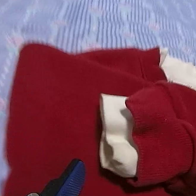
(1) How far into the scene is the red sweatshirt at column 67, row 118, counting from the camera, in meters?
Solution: I'd say 0.147 m.
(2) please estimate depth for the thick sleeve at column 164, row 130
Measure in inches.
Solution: 4.6 in, roughly.
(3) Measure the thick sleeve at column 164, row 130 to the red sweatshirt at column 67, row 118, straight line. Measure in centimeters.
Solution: 7.7 cm
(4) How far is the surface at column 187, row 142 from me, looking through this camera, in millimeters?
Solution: Estimated at 112 mm.
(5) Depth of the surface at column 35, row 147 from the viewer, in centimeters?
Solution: It's roughly 12.9 cm from the lens.
